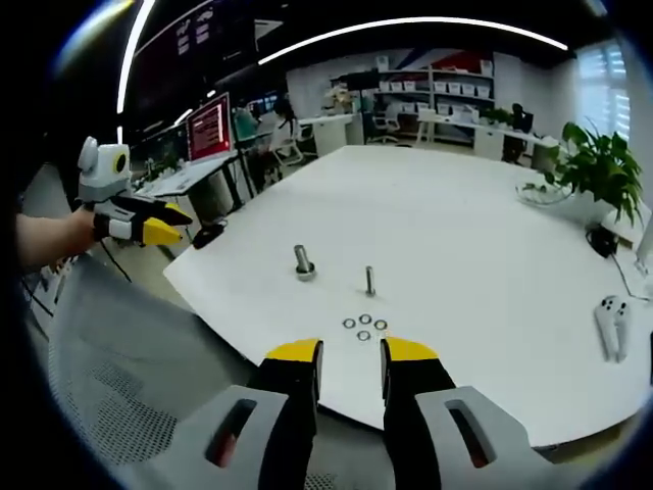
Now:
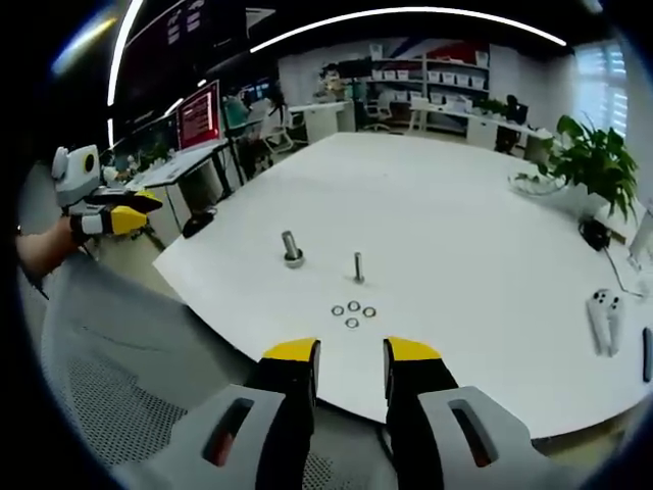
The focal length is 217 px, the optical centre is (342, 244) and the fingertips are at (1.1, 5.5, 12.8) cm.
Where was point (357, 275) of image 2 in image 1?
[369, 288]
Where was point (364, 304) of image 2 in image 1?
[376, 317]
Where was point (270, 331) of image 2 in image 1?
[278, 338]
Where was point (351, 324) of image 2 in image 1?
[362, 336]
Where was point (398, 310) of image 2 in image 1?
[408, 321]
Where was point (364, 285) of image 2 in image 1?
[376, 298]
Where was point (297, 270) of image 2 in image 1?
[308, 283]
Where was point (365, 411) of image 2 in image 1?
[373, 421]
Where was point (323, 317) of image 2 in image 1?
[335, 330]
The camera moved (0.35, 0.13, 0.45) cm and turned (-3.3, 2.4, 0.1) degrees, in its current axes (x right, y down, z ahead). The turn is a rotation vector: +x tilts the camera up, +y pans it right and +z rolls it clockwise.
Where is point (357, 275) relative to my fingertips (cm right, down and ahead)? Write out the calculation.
Match in image 1: (369, 288)
Lens distortion: small
Corrected for the turn = (369, 288) rotated by (3.3, -2.4, -0.1) degrees = (360, 275)
Parallax in x = 360 − 357 = 3 px, too small to triangulate
Estimated depth ≈ 33.7 cm
Right of the camera ≈ 2.5 cm
Down from the camera ≈ 4.8 cm
Offset = (right, down, depth) − fingertips = (2.5, 4.8, 33.7) − (1.1, 5.5, 12.8) = (1.4, -0.7, 20.9) cm
Between the fingers? no
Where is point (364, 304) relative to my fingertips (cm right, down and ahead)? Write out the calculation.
Match in image 1: (376, 317)
Lens distortion: small
Corrected for the turn = (376, 317) rotated by (3.3, -2.4, -0.1) degrees = (366, 303)
Parallax in x = 366 − 364 = 2 px, too small to triangulate
Estimated depth ≈ 31.0 cm
Right of the camera ≈ 3.4 cm
Down from the camera ≈ 8.9 cm
Offset = (right, down, depth) − fingertips = (3.4, 8.9, 31.0) − (1.1, 5.5, 12.8) = (2.3, 3.4, 18.2) cm
Between the fingers? no
